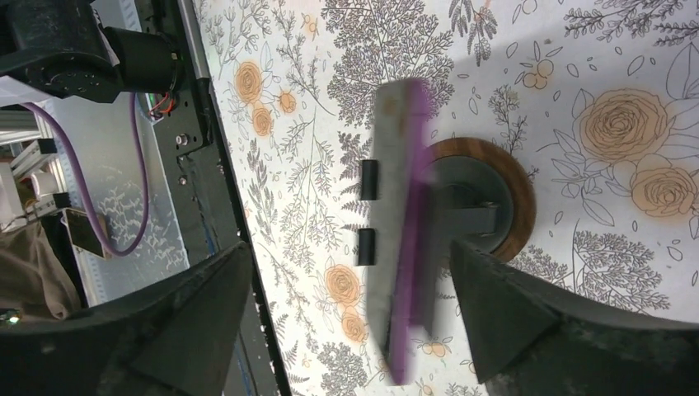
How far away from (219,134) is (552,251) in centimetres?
34.2

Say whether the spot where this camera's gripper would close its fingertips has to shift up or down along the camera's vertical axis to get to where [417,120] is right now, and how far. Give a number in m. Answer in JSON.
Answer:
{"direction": "up", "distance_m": 0.049}

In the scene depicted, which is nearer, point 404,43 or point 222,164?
point 404,43

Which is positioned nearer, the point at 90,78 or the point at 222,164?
the point at 90,78

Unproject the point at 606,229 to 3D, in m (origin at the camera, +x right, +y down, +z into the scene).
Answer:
(0.146, 0.016, 0.203)

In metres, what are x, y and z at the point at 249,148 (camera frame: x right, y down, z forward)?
(-0.106, -0.054, 0.366)

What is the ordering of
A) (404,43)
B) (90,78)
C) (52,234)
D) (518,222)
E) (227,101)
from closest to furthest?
(518,222), (404,43), (90,78), (227,101), (52,234)

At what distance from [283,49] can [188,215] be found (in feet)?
0.818

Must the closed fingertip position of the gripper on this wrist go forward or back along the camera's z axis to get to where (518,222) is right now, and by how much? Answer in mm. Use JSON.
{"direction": "forward", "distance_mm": 75}

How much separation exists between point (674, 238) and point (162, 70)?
449 mm

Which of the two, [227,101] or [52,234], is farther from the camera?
[52,234]

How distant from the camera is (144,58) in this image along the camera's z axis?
0.360m

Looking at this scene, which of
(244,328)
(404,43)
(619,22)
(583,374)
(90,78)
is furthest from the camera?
(244,328)

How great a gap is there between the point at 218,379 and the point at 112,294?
68.7cm

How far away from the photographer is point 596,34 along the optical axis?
0.189 meters

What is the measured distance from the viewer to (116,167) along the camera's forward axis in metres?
0.549

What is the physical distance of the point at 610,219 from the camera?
0.202 meters

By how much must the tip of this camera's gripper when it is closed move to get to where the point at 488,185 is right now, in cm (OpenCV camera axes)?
(8.8, -2.9, 8.0)

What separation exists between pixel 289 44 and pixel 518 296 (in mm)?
290

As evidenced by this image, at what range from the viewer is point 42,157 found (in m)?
0.709

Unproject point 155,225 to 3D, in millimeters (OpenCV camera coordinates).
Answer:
(-284, 34, 509)

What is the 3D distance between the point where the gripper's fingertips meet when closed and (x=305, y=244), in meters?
0.203

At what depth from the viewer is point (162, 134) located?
1.457 feet

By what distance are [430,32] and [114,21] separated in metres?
0.454

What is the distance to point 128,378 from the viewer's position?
67mm

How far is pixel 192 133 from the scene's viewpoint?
402mm

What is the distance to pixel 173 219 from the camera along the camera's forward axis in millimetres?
476
